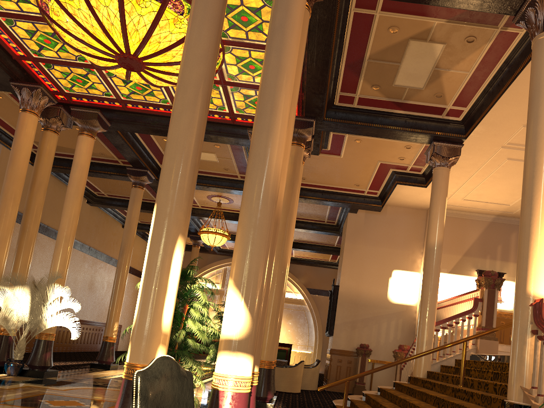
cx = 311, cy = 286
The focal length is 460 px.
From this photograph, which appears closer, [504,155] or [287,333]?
[504,155]

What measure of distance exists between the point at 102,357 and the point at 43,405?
6687 millimetres

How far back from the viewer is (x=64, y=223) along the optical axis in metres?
10.0

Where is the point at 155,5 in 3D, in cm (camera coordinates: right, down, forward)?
(-229, -411, 677)

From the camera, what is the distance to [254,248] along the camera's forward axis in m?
4.35

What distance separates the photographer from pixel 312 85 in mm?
8306

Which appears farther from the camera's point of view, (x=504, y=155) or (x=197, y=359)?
(x=197, y=359)

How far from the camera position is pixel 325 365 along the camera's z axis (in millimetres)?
16190

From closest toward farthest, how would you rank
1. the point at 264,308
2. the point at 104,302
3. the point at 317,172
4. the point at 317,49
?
1. the point at 264,308
2. the point at 317,49
3. the point at 317,172
4. the point at 104,302

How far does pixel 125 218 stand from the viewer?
21.2m

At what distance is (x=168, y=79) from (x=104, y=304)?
15.4 metres

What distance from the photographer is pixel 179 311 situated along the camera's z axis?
16.1 ft

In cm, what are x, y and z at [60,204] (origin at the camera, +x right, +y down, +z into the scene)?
(-889, -291, 1650)

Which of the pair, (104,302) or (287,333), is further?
(287,333)

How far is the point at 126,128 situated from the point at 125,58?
145 inches

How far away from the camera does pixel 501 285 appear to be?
31.3ft

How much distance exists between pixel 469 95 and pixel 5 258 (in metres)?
9.50

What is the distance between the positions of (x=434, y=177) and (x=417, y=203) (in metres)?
5.22

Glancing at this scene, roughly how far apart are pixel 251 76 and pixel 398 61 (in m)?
2.77

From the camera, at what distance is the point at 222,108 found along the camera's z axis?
33.1 ft

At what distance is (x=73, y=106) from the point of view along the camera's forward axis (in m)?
10.7

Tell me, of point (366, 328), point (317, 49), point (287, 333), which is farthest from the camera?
point (287, 333)

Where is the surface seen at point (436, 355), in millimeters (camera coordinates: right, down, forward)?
(2863, 1533, 10207)
